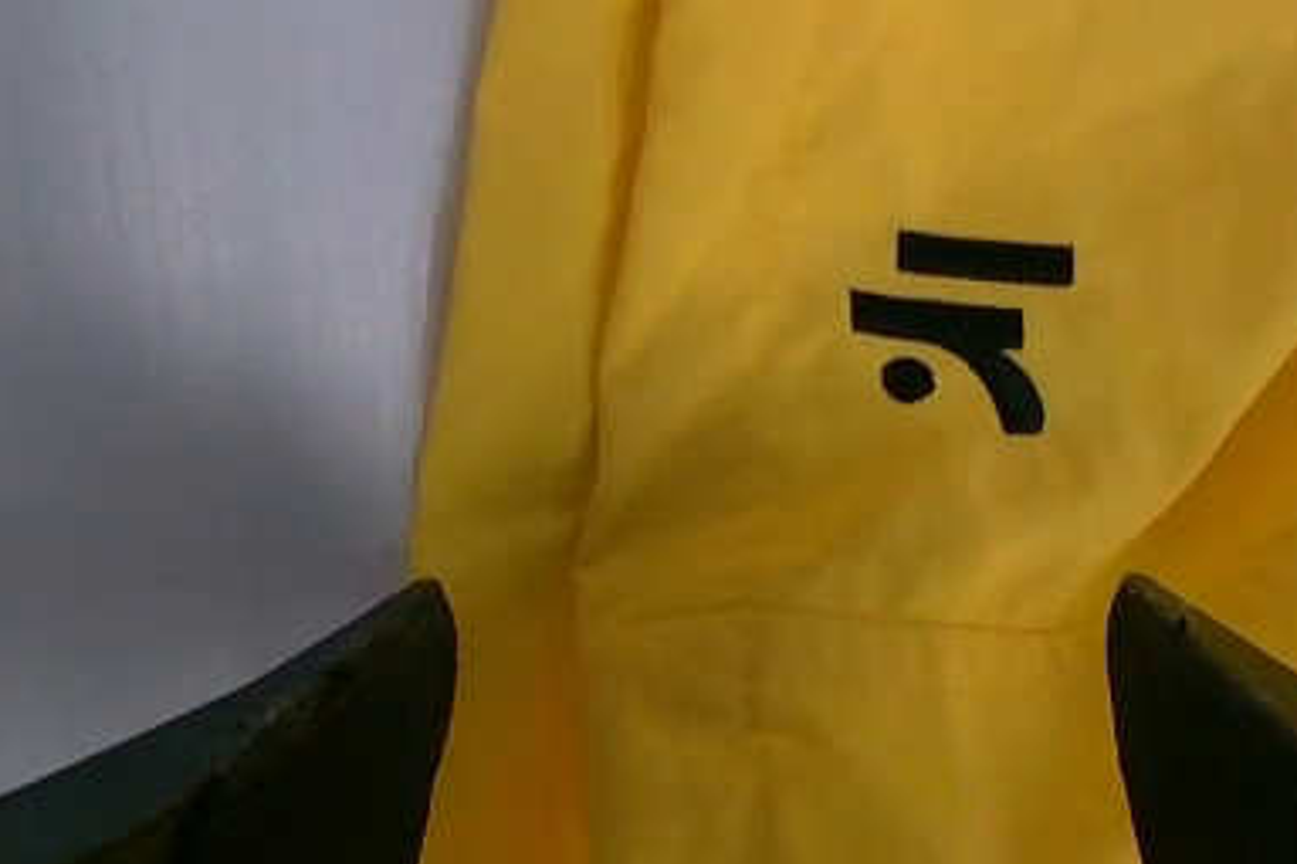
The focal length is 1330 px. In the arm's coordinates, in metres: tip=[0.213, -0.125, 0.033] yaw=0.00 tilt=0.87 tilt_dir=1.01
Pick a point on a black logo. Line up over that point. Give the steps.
Black logo: pixel (970, 330)
Spot straight below the gripper: (671, 551)
Gap right in the image ≈ 0.046 m
Gap up in the image ≈ 0.026 m
Image right, in the arm's axes = (cos(yaw), sin(yaw)) = (cos(0.00), sin(0.00)) = (1.000, 0.000)
Image up, in the arm's axes = (-sin(yaw), cos(yaw)) = (0.000, 1.000)
Move = gap right × image right + gap up × image up = 0.046 × (1.000, 0.000) + 0.026 × (0.000, 1.000) = (0.046, 0.026) m
New position = tip + move = (0.213, -0.125) + (0.046, 0.026) = (0.259, -0.099) m
Distance to move = √(0.046² + 0.026²) = 0.053 m
Lined up already (within 0.02 m)? 0.053 ≥ 0.02, so no
